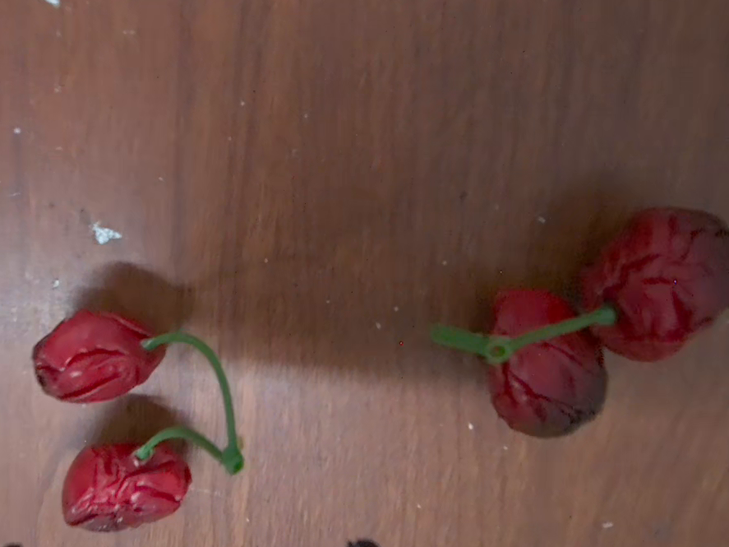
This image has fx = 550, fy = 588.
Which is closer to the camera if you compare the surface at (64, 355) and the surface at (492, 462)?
Between the surface at (64, 355) and the surface at (492, 462), the one closer to the camera is the surface at (64, 355).

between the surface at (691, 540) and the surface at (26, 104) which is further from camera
Of the surface at (691, 540) and the surface at (26, 104), the one farther from the camera is the surface at (691, 540).

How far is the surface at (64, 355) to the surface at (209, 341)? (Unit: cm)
The Euclidean distance from the surface at (64, 355) to the surface at (209, 341) measures 4.0 cm.

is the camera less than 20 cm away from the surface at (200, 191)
Yes.

